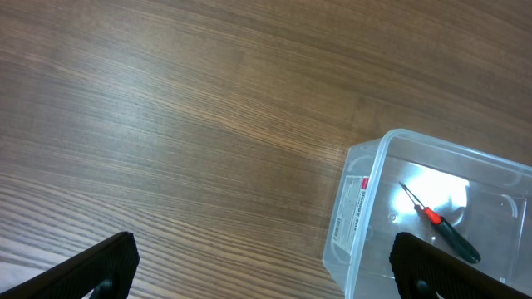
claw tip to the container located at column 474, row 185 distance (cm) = 41.4
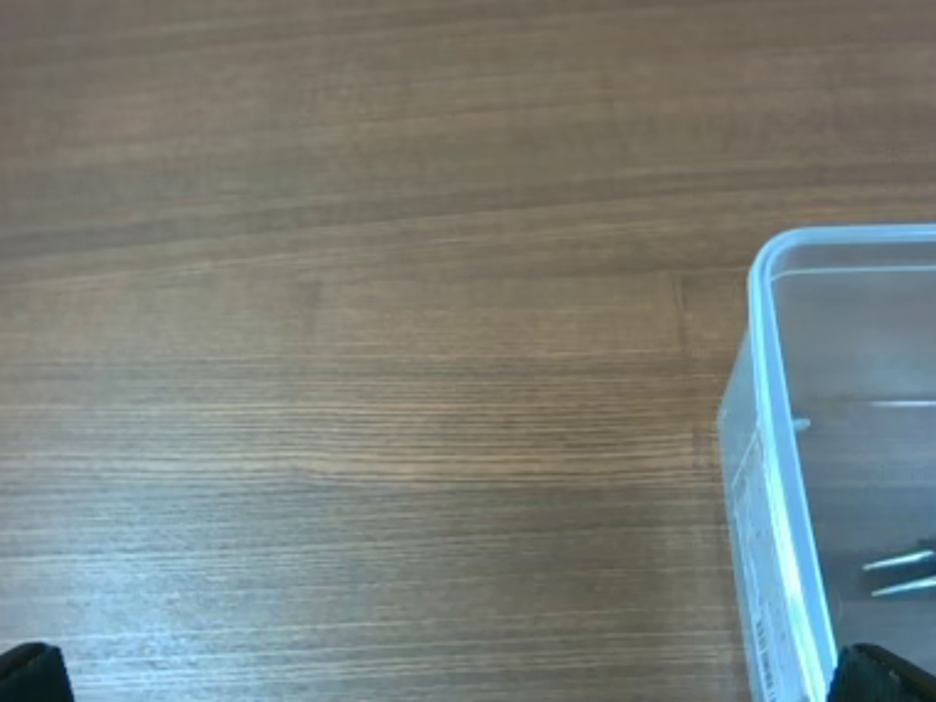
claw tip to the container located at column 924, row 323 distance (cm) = 25.4
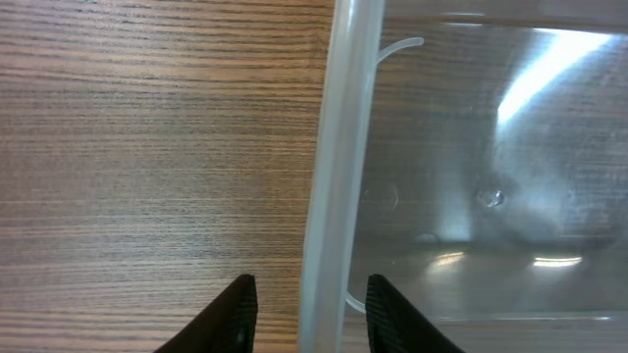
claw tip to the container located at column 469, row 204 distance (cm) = 10.7
